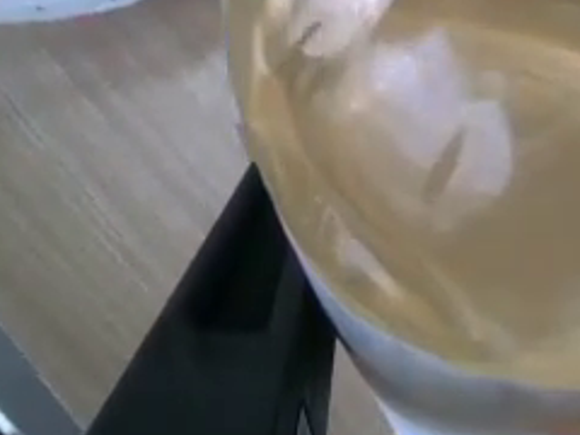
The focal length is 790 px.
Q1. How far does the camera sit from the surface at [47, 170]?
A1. 391 mm from the camera.

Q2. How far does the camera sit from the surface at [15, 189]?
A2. 390 mm from the camera.

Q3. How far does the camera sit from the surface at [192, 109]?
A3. 397 mm from the camera.

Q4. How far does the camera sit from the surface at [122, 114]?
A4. 398 mm from the camera.

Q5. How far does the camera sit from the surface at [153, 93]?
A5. 400 mm from the camera.

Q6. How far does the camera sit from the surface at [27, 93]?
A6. 402 mm from the camera.

